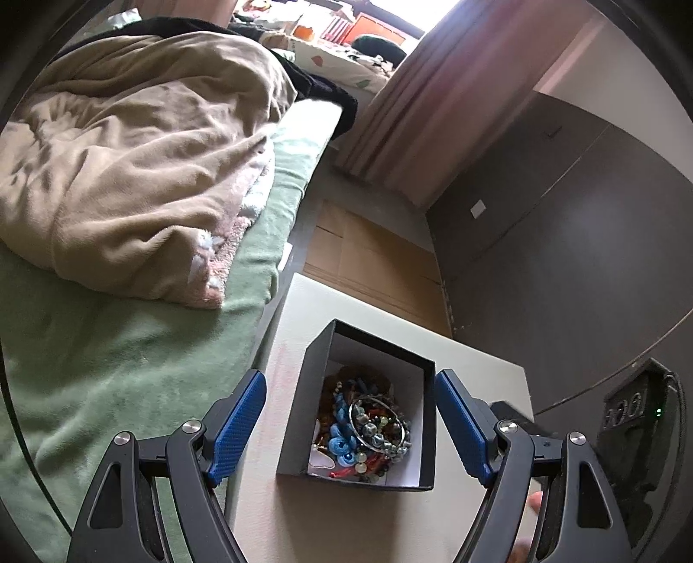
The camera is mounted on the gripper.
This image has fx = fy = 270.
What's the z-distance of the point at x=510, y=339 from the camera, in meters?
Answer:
0.810m or so.
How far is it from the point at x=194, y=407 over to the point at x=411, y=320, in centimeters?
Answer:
~93.2cm
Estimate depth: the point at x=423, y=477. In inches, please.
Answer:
Roughly 6.4in.
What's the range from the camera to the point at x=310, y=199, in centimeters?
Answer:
It's roughly 115.8cm from the lens.
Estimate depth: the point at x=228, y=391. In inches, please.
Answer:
7.4in.
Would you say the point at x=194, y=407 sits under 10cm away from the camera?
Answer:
No
